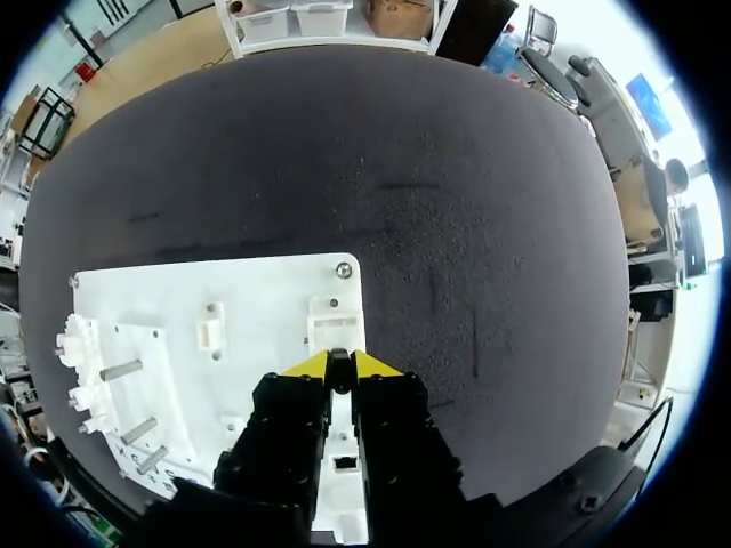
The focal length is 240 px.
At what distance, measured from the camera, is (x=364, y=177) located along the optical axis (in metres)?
0.158

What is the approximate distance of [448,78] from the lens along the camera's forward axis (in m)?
0.178

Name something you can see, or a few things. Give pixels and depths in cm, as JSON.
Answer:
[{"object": "white block", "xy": [337, 325], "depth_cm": 11.9}, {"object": "board", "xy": [230, 297], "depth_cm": 13.5}]

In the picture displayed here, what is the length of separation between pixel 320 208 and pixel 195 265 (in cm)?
9.2

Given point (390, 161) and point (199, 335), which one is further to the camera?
point (390, 161)

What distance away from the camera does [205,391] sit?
0.127 metres

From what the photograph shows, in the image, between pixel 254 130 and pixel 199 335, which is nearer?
pixel 199 335

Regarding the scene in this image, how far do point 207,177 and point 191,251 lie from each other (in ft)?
0.186

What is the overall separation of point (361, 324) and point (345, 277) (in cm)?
3.1

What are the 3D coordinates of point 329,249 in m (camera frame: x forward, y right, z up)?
(0.151, -0.014, 0.011)

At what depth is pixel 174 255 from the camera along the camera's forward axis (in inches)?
5.55

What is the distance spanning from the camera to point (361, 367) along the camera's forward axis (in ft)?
0.290

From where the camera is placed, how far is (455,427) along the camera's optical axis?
0.146m

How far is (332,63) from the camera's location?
168mm

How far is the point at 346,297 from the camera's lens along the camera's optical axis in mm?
140

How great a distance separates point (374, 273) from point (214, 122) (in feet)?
0.595

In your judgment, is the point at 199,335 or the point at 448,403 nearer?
the point at 199,335

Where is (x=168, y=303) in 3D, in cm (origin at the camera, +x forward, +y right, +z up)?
(13.1, -12.7, -2.5)
